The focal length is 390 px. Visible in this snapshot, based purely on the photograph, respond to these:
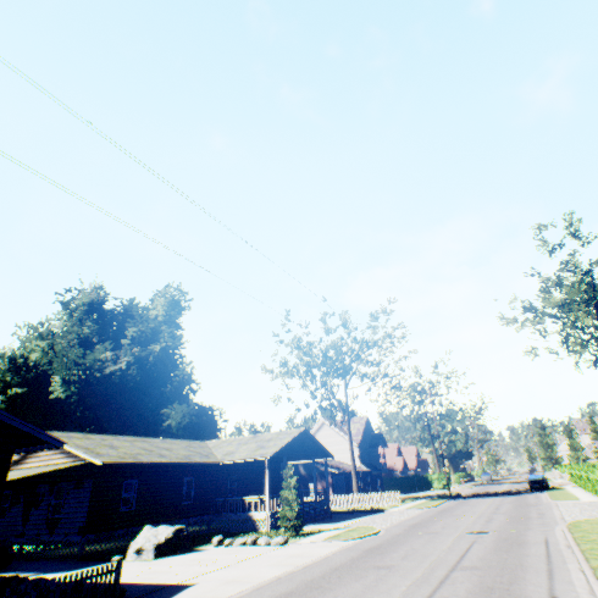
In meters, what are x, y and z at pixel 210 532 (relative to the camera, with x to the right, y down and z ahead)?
(-5.97, 15.95, 28.17)

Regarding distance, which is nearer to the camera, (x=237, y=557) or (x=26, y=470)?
(x=237, y=557)

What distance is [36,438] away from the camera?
1361 cm

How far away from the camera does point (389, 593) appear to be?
34.6 ft

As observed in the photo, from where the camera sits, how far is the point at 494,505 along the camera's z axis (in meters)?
30.0

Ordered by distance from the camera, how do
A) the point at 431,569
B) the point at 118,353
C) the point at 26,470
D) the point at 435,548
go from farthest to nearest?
the point at 118,353 → the point at 26,470 → the point at 435,548 → the point at 431,569

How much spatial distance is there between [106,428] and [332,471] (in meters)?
27.0

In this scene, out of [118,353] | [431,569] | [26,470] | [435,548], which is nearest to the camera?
[431,569]

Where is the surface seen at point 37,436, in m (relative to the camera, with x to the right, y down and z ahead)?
(-8.31, 4.35, 13.15)

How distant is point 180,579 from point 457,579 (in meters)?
9.54

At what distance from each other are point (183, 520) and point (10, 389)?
2526 cm

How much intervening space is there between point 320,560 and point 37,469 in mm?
17302

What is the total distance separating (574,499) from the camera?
93.4ft

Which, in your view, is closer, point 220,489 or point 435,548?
point 435,548

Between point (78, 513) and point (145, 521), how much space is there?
13.9ft

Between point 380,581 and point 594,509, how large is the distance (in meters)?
18.6

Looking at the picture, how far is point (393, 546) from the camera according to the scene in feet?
56.5

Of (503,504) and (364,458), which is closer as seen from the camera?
(503,504)

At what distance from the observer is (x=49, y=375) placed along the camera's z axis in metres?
45.8

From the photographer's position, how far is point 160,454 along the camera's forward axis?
27323 mm

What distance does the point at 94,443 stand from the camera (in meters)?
25.8

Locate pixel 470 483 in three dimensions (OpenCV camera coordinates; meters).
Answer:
(31.06, 33.19, 71.41)

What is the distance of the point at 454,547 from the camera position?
51.9ft
